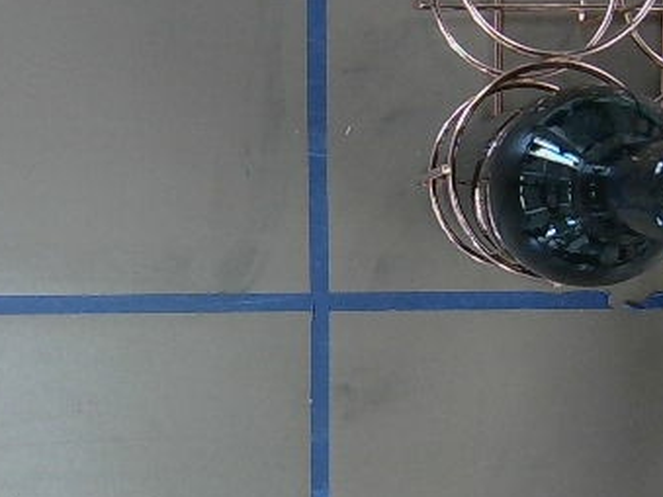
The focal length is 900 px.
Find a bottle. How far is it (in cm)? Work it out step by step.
Location: (585, 182)
Edges: (577, 89), (643, 269)
Apparent size = sqrt((643 - 577)^2 + (269 - 89)^2) = 192 px
True size ≈ 6.7 cm
Distance from the camera = focal length * true size / apparent size = 900 * 6.7 / 192 = 31.4 cm
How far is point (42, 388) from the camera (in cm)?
47.5
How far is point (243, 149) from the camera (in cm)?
46.8
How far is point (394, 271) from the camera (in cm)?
47.6
